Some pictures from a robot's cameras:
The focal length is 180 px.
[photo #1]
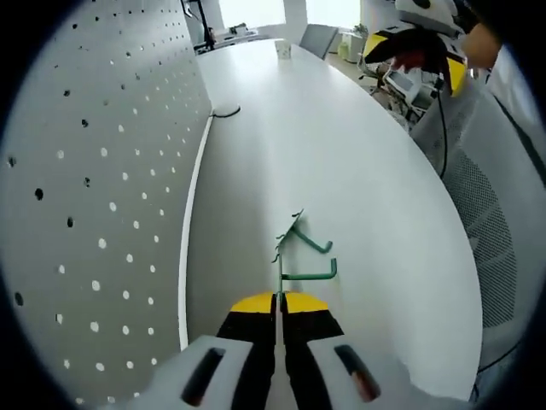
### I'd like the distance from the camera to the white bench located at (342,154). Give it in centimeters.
21.9 cm

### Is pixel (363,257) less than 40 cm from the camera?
yes

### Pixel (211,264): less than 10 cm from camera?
no

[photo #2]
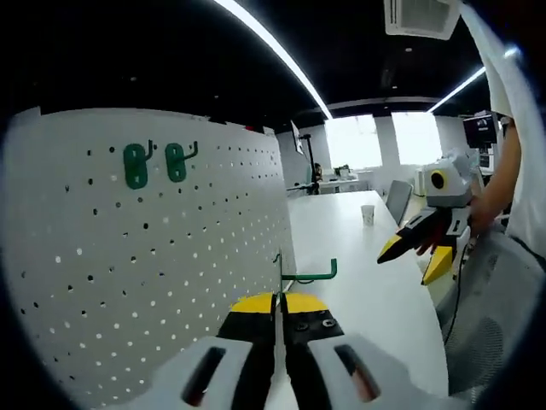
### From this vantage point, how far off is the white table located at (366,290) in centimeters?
35.1 cm

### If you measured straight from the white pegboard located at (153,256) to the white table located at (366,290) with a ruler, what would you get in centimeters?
41.7 cm

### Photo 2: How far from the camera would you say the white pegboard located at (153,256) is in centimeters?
14.7 cm

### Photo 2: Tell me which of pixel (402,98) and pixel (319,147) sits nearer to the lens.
pixel (402,98)

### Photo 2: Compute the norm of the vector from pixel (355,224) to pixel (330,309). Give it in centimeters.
58.6 cm

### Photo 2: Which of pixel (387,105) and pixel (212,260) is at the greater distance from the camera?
pixel (387,105)

